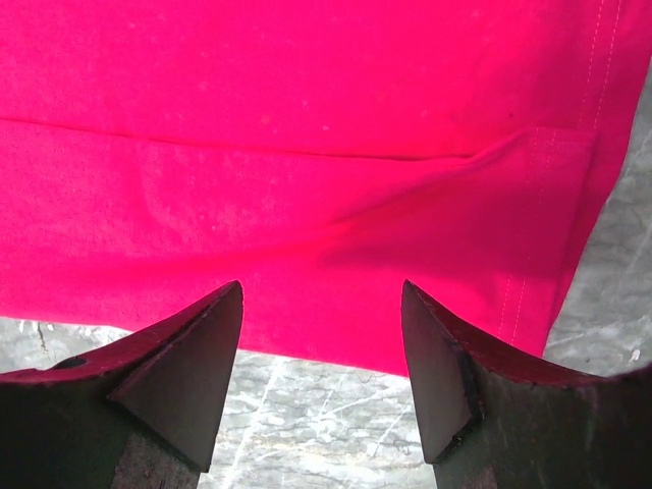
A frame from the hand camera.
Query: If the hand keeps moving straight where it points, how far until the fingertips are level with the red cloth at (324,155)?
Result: 0.065 m
